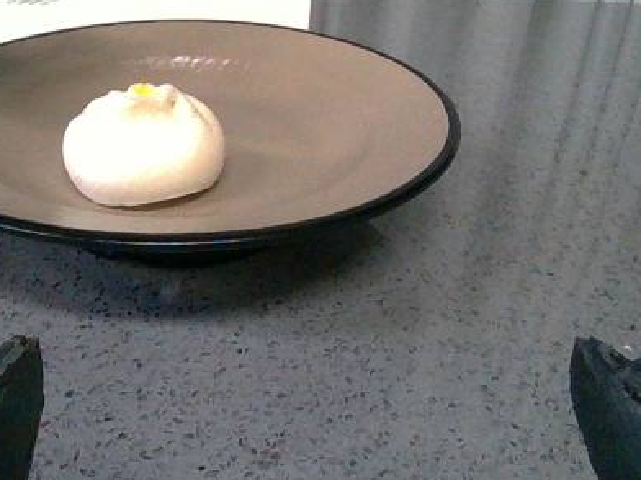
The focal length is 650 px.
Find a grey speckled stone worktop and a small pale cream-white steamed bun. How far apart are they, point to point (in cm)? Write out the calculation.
Grey speckled stone worktop: at (403, 368), depth ≈ 20.0 cm
Small pale cream-white steamed bun: at (144, 146), depth ≈ 21.8 cm
Difference across the image ≈ 10.8 cm
Depth difference = 21.8 - 20.0 = 1.8 cm
Straight-line distance = √(difference across the image² + depth difference²) = √(10.8² + 1.8²) = 10.9 cm
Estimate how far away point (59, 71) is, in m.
0.314
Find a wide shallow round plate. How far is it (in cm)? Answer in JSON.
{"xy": [345, 111], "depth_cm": 29.2}
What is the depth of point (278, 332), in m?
0.213
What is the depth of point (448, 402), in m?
0.188
